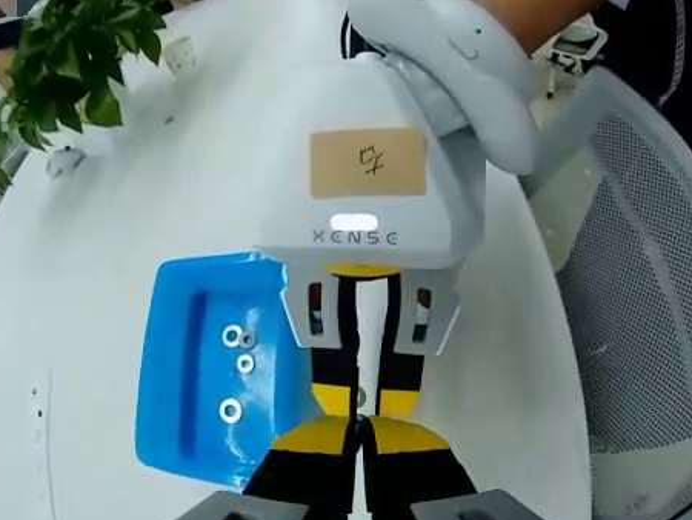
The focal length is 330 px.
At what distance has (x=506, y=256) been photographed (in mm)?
274

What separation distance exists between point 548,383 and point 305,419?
19.8 centimetres

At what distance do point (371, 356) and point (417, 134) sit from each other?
207mm

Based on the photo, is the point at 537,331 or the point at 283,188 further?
the point at 537,331

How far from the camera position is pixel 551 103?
1.484m

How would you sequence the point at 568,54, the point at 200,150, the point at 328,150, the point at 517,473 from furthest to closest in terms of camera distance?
the point at 568,54
the point at 200,150
the point at 517,473
the point at 328,150

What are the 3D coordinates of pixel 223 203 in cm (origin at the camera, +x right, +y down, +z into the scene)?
(-13.6, -6.3, 34.1)

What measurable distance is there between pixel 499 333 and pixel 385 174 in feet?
0.737

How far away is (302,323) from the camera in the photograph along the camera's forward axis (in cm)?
15.5

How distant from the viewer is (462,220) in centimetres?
7.0

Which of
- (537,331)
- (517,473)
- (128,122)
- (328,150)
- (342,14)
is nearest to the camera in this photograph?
(328,150)

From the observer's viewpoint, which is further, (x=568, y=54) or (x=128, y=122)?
(x=568, y=54)

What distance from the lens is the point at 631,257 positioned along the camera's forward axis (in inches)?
8.62

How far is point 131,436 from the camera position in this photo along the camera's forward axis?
0.225 m

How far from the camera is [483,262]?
0.274m

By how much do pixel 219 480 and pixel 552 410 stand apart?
25.3 centimetres

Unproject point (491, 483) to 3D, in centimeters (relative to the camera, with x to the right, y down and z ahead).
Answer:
(10.8, 16.8, 18.4)

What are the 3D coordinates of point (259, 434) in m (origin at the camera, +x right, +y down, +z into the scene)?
(-0.069, 0.135, 0.220)

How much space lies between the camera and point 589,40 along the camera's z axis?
1.121 meters

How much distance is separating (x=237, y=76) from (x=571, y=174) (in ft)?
1.780

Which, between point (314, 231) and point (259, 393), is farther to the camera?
point (259, 393)

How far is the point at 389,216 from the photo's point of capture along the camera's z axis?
0.067 m

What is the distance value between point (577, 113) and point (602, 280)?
0.173m
